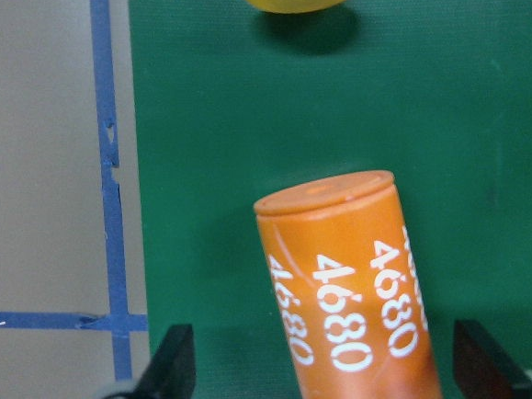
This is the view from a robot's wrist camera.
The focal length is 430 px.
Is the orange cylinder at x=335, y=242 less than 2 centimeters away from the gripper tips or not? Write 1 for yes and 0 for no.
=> 0
